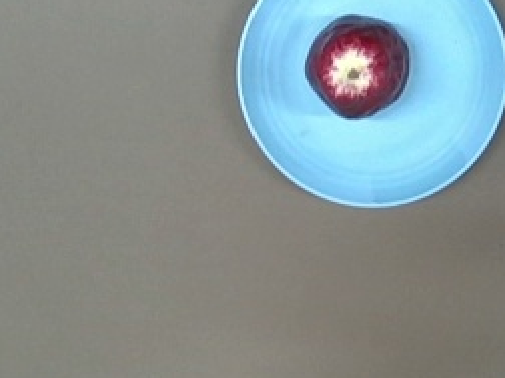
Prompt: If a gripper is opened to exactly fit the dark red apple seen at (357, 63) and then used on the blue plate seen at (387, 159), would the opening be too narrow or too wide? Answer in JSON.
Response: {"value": "too narrow"}

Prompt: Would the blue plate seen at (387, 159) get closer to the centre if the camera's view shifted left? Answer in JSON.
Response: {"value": "no"}

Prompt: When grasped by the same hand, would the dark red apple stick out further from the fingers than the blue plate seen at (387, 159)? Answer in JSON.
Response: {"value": "no"}

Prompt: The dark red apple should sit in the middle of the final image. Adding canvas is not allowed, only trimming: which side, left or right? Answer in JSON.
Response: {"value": "left"}

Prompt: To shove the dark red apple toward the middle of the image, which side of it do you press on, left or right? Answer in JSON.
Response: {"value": "right"}

